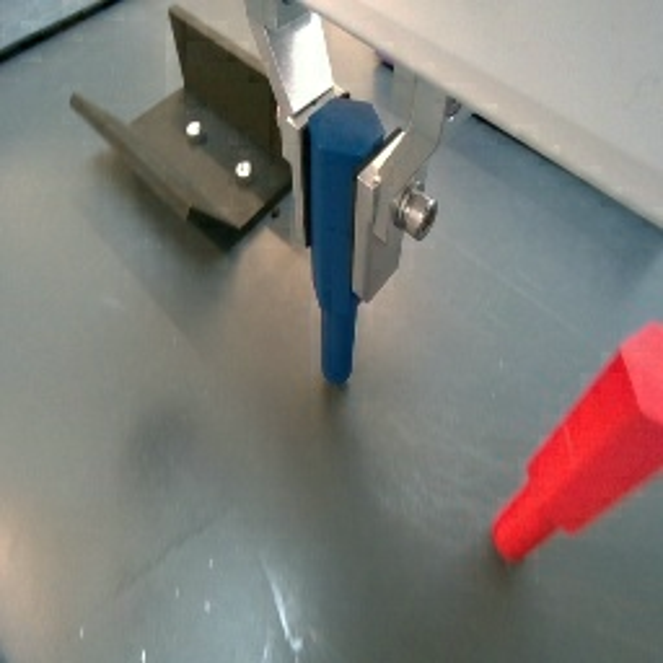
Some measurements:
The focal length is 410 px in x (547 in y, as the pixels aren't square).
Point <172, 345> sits 21 cm from the camera.
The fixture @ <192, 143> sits 28 cm from the camera.
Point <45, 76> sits 33 cm from the camera.
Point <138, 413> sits 20 cm from the camera.
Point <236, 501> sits 18 cm from the camera.
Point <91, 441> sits 19 cm from the camera.
